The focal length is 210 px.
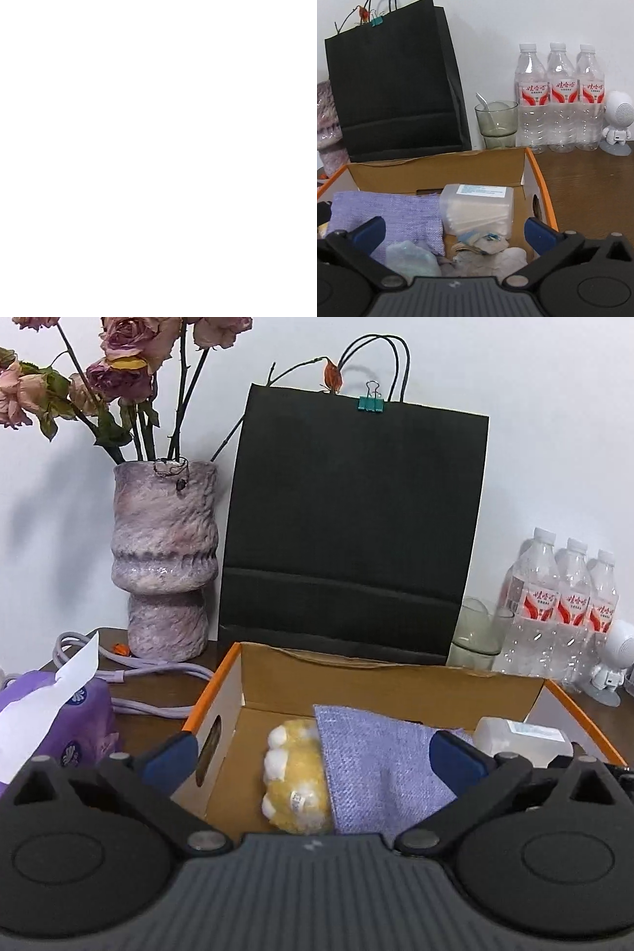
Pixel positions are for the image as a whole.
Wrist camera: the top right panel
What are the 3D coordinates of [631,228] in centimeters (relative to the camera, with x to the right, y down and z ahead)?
(21.8, 9.1, 22.3)

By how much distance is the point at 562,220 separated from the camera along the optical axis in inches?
10.40

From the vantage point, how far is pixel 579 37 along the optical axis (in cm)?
35.7

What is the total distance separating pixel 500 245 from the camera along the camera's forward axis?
0.209 metres

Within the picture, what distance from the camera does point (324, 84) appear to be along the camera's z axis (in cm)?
35.8

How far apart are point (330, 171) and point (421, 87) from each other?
320mm

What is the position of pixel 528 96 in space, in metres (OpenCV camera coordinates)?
(0.100, -0.116, 0.379)

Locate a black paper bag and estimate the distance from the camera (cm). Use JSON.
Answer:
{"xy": [394, 82], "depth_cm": 33.3}

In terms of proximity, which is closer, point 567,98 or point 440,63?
point 440,63

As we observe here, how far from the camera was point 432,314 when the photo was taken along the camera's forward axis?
40 millimetres

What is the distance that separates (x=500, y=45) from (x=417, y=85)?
0.631ft

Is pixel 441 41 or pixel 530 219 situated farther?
pixel 441 41

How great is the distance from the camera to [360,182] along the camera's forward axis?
1.173 feet

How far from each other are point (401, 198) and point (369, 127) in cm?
20.3

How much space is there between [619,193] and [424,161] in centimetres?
32.6

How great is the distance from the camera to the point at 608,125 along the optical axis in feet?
1.340

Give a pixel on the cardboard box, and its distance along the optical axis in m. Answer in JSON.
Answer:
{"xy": [538, 188], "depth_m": 0.237}

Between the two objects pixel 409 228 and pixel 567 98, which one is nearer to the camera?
pixel 409 228

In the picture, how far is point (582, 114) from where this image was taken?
0.387 meters
